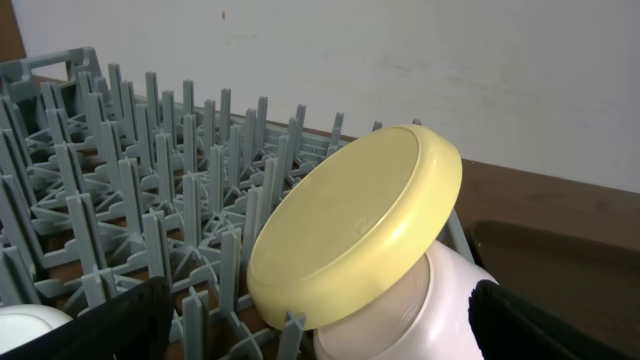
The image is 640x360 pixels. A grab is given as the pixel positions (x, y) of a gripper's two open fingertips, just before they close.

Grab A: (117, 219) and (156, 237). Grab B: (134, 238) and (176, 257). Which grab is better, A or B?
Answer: B

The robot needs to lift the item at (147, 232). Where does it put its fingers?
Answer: [[127, 249], [183, 246]]

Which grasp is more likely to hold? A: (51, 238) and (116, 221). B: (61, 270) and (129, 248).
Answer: A

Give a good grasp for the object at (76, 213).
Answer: [[42, 245], [125, 227]]

